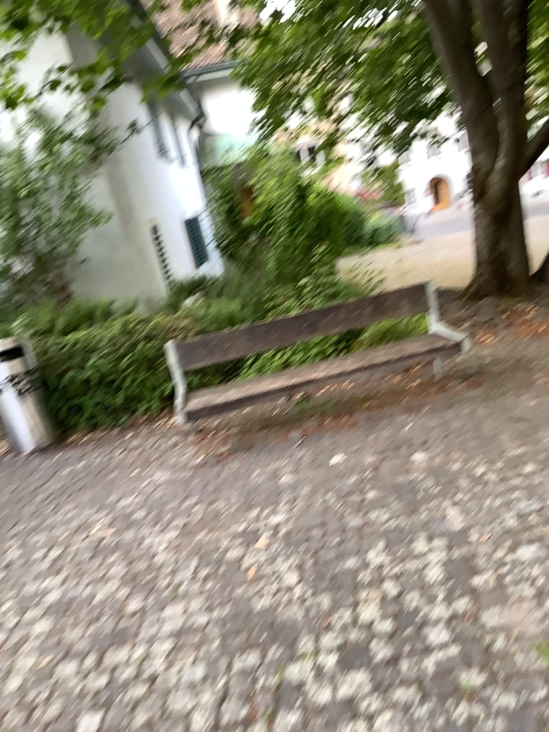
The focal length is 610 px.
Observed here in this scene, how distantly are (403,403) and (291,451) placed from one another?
1.01m

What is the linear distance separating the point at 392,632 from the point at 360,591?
0.85 ft

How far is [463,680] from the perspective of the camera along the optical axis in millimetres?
1846

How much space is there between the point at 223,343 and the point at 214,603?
225 centimetres

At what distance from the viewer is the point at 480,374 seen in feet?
15.0

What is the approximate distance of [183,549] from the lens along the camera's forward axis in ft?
9.64

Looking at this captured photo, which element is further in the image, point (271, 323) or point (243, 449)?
point (271, 323)

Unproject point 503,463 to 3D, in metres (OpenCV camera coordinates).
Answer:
(1.17, 0.51, 3.12)

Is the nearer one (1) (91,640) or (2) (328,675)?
(2) (328,675)

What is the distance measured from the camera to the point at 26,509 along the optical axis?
3.79m

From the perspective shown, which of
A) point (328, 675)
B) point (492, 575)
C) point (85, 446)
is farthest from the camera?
point (85, 446)

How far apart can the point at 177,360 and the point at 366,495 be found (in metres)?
1.84

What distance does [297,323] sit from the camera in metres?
4.50

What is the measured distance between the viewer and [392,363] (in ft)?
13.7

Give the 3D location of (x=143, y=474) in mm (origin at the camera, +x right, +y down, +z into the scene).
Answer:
(-871, 728, 4004)

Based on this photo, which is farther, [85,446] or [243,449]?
[85,446]

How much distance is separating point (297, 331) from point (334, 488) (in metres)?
1.52

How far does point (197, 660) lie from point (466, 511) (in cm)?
133

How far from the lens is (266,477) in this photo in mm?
3564

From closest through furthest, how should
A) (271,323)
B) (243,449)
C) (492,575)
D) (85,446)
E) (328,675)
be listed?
(328,675)
(492,575)
(243,449)
(271,323)
(85,446)

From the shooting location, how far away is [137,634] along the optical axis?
2369 millimetres

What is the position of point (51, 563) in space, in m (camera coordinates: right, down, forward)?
(-1.12, 1.00, 3.05)

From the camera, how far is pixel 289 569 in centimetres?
259
